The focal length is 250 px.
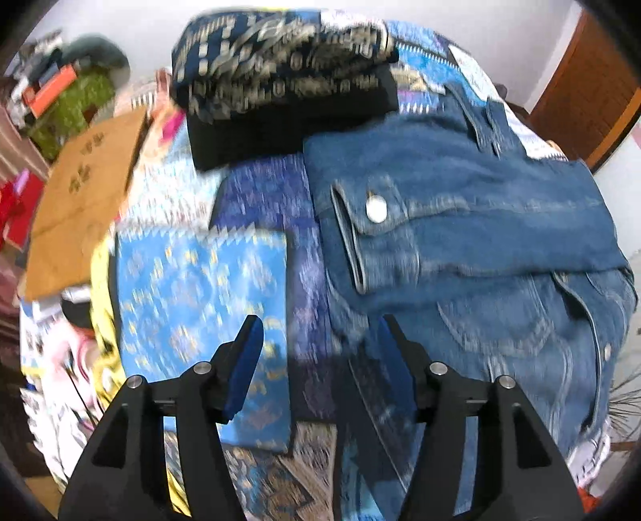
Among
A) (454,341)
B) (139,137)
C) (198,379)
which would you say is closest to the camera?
(198,379)

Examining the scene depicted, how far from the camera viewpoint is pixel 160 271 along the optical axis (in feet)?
0.604

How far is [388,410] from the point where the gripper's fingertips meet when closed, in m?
0.083

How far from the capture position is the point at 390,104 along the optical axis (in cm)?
23.5

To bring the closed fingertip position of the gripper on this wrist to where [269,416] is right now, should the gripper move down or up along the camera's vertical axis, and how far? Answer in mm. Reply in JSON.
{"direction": "down", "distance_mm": 96}

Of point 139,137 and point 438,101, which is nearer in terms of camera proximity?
point 438,101

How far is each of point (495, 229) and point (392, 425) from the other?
18.9 cm

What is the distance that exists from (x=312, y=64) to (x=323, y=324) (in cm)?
22.5

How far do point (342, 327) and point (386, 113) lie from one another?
0.232 m

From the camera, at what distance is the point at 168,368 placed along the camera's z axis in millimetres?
175

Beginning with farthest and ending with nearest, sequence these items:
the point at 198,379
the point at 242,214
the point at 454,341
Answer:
the point at 242,214, the point at 454,341, the point at 198,379

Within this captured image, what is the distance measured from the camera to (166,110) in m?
0.353

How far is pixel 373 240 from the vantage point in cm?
18.5

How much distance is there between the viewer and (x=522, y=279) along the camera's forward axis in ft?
0.544

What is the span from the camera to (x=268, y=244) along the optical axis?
0.698ft

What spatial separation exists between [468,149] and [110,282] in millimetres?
426

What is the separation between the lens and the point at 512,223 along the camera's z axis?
194 millimetres

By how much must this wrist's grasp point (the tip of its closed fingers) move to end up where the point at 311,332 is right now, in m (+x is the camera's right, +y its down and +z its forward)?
(-0.008, 0.025, 0.065)

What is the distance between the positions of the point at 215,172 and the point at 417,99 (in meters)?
0.282

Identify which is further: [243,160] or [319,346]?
[243,160]

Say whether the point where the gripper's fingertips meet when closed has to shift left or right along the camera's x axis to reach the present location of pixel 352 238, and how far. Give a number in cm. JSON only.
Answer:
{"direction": "right", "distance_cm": 2.4}

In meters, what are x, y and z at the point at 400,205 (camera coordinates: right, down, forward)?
(0.067, -0.045, 0.196)

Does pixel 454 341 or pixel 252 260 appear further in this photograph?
pixel 252 260

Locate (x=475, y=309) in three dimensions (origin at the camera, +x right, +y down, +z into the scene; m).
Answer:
(0.114, 0.038, 0.155)

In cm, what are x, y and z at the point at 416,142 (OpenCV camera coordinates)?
(10.3, -12.6, 23.1)

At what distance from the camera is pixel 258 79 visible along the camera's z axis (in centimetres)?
16.3

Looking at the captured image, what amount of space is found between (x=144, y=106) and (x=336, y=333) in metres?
0.713
